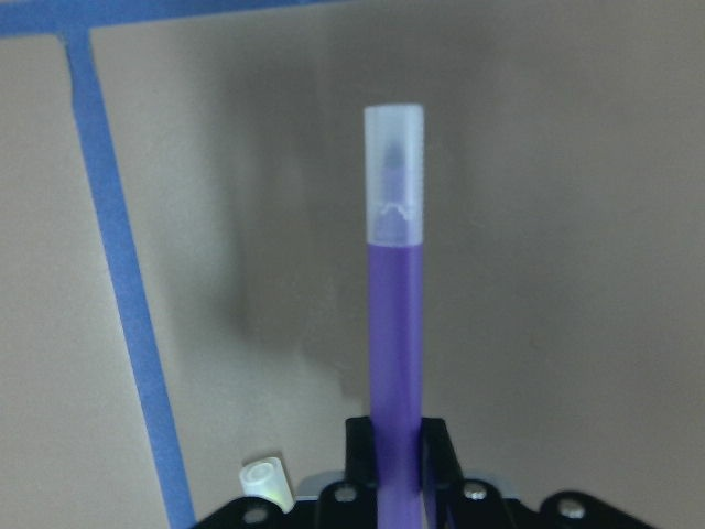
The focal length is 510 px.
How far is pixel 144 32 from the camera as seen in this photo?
158mm

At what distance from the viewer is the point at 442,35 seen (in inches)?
6.57

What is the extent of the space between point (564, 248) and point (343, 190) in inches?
3.29

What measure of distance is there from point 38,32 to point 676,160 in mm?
217

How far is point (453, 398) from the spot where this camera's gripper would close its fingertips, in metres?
0.042

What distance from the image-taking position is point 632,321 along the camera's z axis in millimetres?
195

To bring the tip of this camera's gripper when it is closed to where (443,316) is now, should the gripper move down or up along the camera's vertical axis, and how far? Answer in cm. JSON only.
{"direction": "up", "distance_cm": 3.9}

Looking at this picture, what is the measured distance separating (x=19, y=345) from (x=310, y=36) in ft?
0.464

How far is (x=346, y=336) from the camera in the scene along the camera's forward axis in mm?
184

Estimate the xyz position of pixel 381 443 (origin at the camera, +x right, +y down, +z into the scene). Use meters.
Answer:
(0.007, 0.049, 0.141)

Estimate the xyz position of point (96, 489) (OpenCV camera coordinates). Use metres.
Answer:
(-0.095, 0.082, 0.186)

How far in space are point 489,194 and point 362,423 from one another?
0.294 feet

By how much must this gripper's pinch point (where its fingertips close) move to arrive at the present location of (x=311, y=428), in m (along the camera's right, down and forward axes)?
(-0.029, 0.002, 0.029)

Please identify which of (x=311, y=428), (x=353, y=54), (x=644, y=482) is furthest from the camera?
(x=644, y=482)

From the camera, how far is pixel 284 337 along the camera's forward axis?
18.1cm

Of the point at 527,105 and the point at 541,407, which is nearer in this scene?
the point at 527,105

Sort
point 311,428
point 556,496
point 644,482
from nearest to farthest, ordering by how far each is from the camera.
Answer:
point 556,496 < point 311,428 < point 644,482

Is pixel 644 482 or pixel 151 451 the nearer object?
pixel 151 451

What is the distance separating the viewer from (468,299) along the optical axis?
7.33 inches

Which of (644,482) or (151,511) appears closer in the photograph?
(151,511)

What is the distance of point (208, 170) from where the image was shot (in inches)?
6.61

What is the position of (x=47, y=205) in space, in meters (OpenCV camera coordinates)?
(-0.099, -0.020, 0.165)

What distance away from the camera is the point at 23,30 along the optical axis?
0.154 meters

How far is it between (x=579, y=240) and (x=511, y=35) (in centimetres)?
7.5

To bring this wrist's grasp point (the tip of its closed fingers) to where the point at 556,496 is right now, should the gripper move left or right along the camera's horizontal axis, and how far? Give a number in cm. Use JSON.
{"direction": "right", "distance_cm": 3.1}

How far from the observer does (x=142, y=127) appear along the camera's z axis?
16.3 cm
